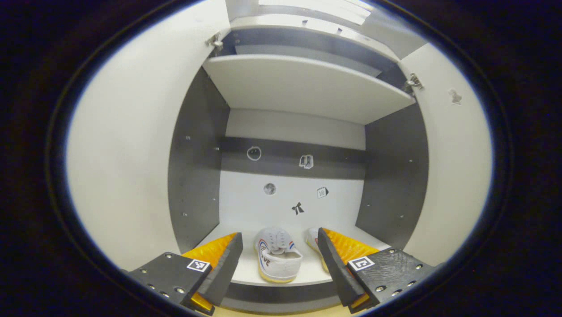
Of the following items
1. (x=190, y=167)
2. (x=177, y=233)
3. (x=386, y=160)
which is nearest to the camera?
(x=177, y=233)

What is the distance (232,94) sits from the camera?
377 mm

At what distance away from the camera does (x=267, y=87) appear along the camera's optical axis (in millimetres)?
341

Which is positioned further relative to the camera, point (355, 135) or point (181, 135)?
point (355, 135)

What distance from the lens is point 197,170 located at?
29.2 cm

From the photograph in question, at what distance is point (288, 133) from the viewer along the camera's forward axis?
1.594 feet

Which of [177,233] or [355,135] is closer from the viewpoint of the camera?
[177,233]

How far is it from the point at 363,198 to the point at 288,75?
54.5 cm

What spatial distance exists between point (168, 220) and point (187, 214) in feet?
0.216

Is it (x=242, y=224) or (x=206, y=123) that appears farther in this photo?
(x=242, y=224)

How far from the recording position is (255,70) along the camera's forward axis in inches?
10.54

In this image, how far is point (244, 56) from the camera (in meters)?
0.222

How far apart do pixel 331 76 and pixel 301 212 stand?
1.615ft

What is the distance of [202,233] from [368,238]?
0.541 metres

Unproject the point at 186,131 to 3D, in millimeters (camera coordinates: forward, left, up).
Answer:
(233, 188, 62)

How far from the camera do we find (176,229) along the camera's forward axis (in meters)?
0.183

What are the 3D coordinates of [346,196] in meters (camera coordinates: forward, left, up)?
(0.499, -0.259, -0.167)

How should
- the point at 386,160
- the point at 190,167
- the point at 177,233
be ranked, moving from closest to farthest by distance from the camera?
the point at 177,233
the point at 190,167
the point at 386,160

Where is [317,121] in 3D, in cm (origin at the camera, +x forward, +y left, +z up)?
(49.8, -13.5, 15.5)

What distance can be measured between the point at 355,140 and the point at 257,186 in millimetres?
427

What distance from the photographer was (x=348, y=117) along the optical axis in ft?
1.556

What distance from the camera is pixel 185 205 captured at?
0.764 feet

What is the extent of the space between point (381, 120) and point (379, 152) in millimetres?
136
